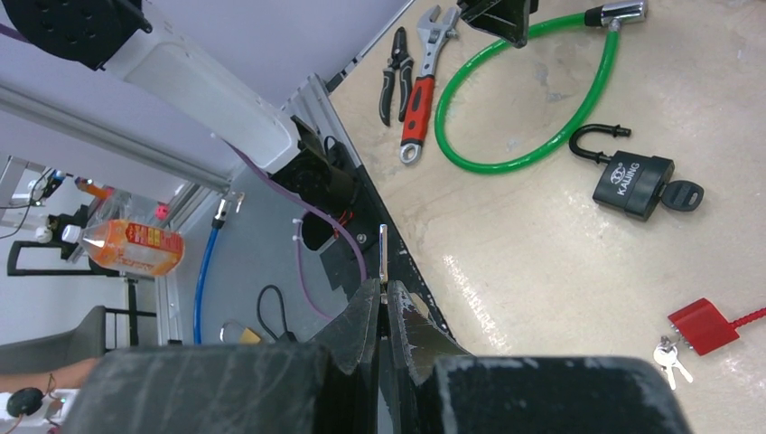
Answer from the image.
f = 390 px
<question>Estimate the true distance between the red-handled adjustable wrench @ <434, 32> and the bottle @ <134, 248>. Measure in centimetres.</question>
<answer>67.7</answer>
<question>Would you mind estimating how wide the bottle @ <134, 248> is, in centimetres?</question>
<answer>9.8</answer>
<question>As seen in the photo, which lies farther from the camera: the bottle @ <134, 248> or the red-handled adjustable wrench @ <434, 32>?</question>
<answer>bottle</answer>
